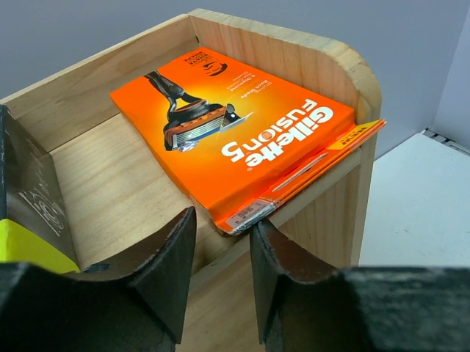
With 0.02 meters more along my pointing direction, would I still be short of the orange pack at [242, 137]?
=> yes
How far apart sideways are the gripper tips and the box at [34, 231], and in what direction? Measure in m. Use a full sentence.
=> The TCP must translate sideways to align with the box at [34, 231], by 0.087 meters to the left.
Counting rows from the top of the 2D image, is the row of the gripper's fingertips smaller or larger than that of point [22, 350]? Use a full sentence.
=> The row number is smaller for the gripper's fingertips.
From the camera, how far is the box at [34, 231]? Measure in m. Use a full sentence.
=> The z-distance from the camera to the box at [34, 231] is 0.133 meters.
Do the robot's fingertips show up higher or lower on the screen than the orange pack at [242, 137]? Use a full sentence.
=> The robot's fingertips are lower in the picture.
